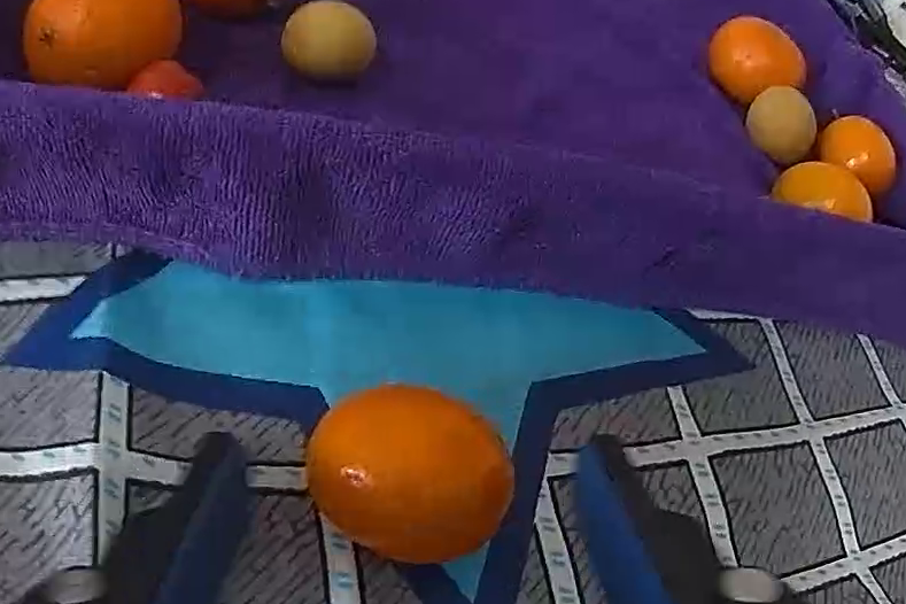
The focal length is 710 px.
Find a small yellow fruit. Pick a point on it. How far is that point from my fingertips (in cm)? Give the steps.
Where the fingertips would meet: at (409, 452), depth ≈ 13.1 cm
Small yellow fruit: at (330, 43), depth ≈ 18.1 cm
Forward = object depth - fingertip depth = 18.1 - 13.1 = 5.0 cm
Right of the fingertips ≈ -2.1 cm
Down from the fingertips ≈ -9.5 cm
Distance = sqrt(forward^2 + right^2 + down^2) = sqrt(5.0^2 + (-2.1)^2 + (-9.5)^2) = 10.9 cm
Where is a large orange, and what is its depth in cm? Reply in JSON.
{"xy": [407, 467], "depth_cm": 11.0}
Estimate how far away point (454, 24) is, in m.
0.23
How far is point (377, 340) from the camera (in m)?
0.15
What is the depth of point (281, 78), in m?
0.19
